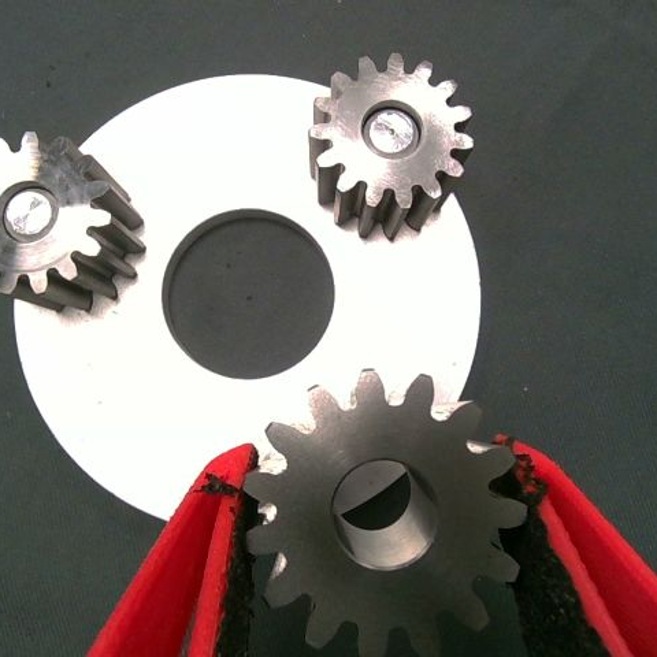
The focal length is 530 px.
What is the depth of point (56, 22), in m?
0.17
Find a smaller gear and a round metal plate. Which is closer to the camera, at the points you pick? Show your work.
Smaller gear: pixel (392, 149), depth ≈ 13.1 cm
Round metal plate: pixel (211, 147), depth ≈ 15.6 cm
Depths: 13.1 < 15.6
Closer to the camera: smaller gear
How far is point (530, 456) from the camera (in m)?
0.08
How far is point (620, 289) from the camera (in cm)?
16.2
